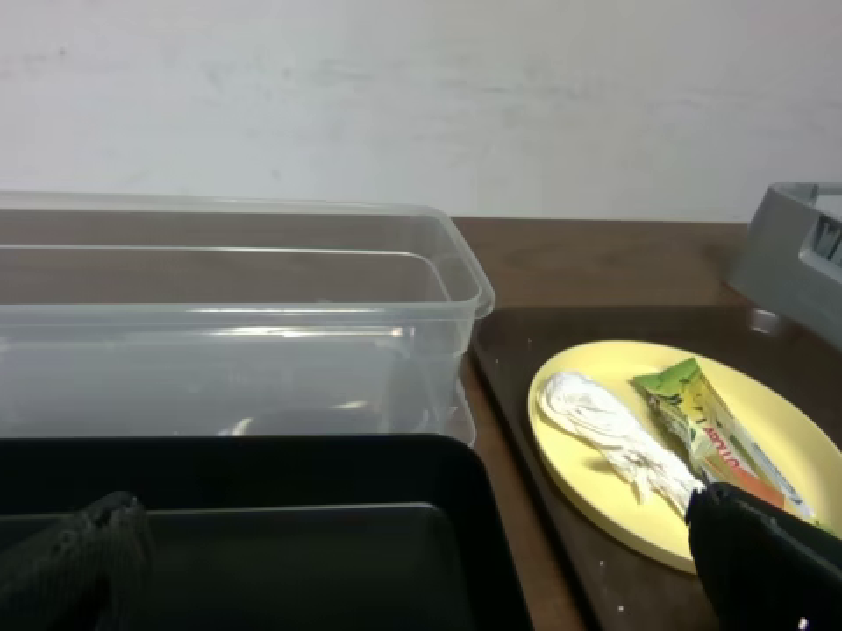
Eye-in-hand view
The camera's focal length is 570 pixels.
Input: If the snack wrapper had to be moved to sit on the centre marker, should it go left or right?
Output: left
Input: Would someone who claims the snack wrapper lies left of the image centre be mistaken?
Output: yes
Input: Should someone behind the camera, looking the same way, grab the yellow plate at (646, 526) with their right or left hand if they want to reach across their body?
Output: left
